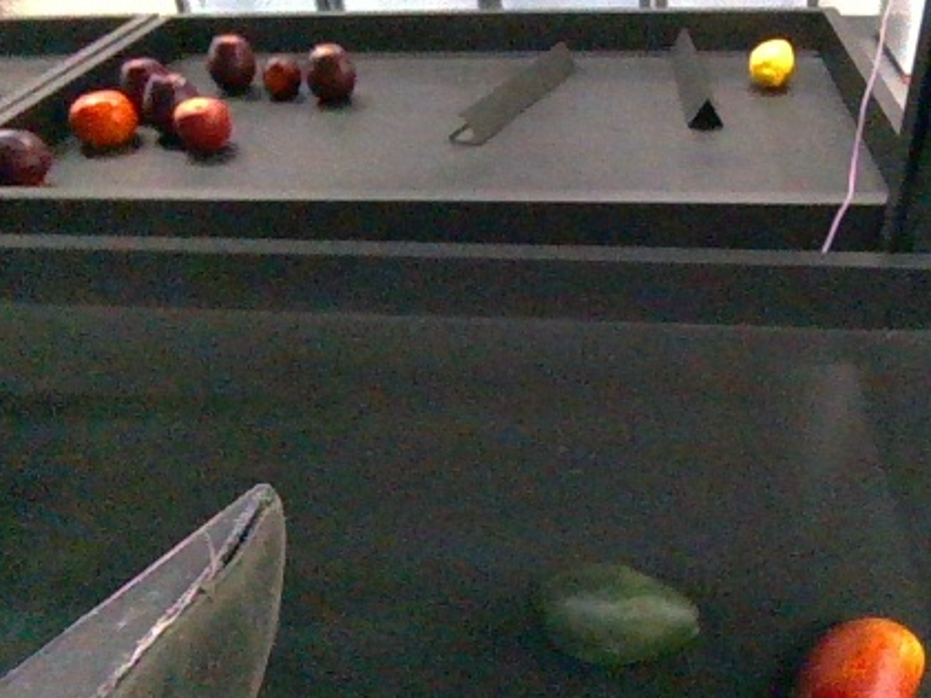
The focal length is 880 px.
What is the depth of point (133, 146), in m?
1.228
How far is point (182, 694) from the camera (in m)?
0.077
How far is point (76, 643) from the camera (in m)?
0.071
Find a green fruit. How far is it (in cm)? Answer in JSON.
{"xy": [609, 615], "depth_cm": 51.6}
